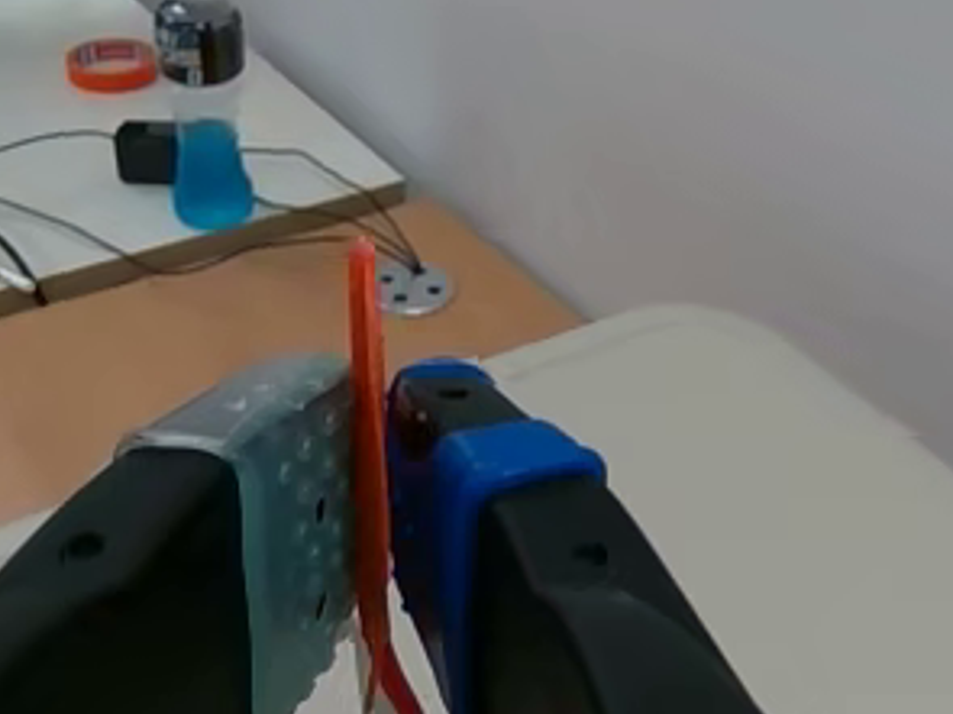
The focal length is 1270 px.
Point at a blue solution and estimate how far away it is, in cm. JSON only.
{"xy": [214, 198], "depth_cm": 106.4}
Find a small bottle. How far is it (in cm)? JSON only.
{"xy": [201, 43], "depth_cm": 96.5}
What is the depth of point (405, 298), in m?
1.018
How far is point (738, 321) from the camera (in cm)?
65.4
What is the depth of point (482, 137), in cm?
105.9
